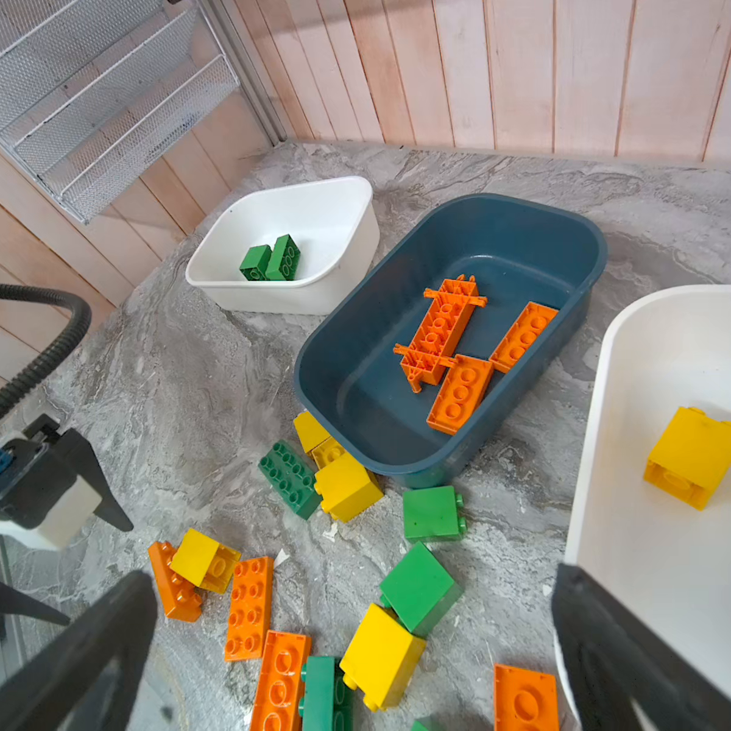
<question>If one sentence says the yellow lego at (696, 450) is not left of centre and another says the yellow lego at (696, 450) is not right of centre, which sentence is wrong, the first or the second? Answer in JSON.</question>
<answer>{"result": "the second"}</answer>
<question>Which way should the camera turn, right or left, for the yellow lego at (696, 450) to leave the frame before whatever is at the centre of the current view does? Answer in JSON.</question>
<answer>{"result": "left"}</answer>
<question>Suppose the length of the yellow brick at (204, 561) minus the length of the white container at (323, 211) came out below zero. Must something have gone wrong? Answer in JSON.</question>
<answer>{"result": "no"}</answer>
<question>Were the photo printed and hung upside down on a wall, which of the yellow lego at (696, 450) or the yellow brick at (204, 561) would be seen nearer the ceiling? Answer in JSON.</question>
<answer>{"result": "the yellow brick"}</answer>
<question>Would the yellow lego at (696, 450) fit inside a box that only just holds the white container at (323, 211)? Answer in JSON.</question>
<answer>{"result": "yes"}</answer>
